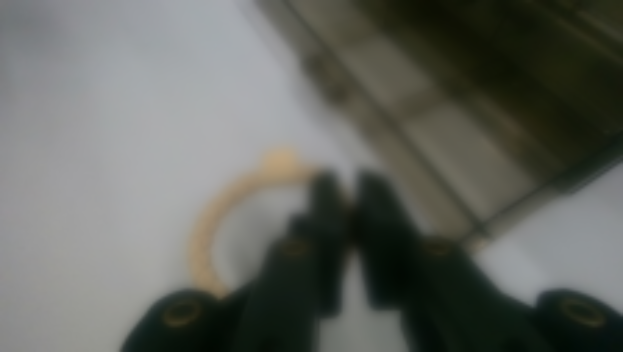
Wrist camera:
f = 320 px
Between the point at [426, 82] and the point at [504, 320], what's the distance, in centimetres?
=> 17.5 cm
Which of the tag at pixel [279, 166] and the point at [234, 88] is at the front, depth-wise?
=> the tag at pixel [279, 166]
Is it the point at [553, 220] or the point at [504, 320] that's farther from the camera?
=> the point at [553, 220]
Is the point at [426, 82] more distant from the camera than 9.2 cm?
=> yes
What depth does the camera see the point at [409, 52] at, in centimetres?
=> 21.2 cm
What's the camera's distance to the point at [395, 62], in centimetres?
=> 20.8 cm
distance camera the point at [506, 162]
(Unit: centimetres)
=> 16.9 cm
